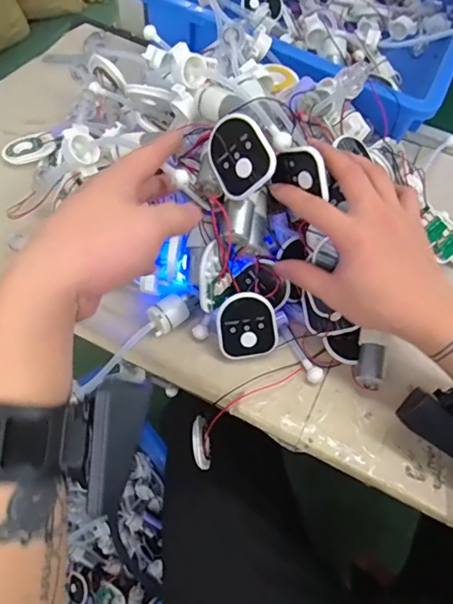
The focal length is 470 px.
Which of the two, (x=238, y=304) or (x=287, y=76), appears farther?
(x=287, y=76)

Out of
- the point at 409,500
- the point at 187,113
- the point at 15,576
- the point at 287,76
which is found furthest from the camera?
the point at 287,76

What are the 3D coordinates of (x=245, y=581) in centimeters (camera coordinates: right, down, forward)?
(1.8, 25.8, 43.1)

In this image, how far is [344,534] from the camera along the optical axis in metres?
0.542

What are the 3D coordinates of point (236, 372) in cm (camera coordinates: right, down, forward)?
(0.9, 6.1, 40.2)

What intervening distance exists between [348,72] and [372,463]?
316 millimetres

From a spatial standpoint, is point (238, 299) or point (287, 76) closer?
point (238, 299)

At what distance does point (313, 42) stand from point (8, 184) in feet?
1.318

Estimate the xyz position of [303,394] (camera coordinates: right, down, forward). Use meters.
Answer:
(0.065, 0.078, 0.394)

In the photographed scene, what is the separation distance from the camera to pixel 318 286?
365 millimetres

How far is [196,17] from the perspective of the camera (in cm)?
54.5

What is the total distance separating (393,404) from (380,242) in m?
0.150

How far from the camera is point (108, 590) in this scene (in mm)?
895

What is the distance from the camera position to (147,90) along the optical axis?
1.402 ft

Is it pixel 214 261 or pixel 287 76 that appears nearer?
pixel 214 261

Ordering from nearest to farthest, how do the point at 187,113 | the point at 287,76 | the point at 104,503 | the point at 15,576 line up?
the point at 15,576
the point at 104,503
the point at 187,113
the point at 287,76

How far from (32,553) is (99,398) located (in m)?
0.076

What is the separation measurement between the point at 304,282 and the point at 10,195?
13.22 inches

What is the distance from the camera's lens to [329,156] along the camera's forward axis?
0.366 meters

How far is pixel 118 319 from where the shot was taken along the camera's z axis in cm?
42.4

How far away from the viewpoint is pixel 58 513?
0.238m

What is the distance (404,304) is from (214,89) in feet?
0.737

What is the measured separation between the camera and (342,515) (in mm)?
556
